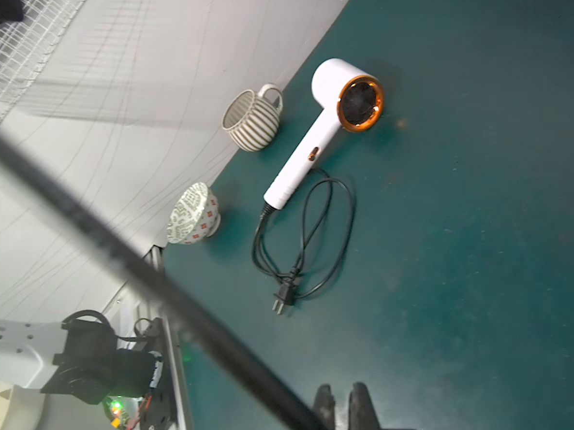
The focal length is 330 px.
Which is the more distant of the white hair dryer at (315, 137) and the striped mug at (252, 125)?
striped mug
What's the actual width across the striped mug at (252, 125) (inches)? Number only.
4.4
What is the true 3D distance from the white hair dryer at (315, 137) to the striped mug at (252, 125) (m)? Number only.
0.173
